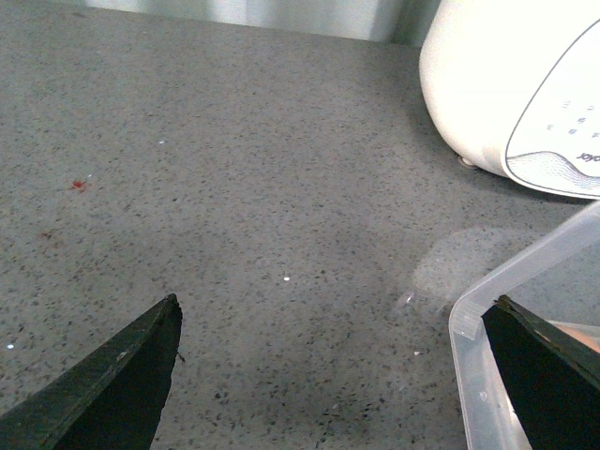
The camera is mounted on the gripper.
Exercise: find the lateral displacement from the fingertips to the box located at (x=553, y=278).
A) 16.3 cm to the left B) 16.3 cm to the right
-> B
How far is the box in front of your fingers, counting only the direction they point?
A) 17.5 cm B) 24.8 cm C) 12.3 cm D) 8.7 cm
-> C
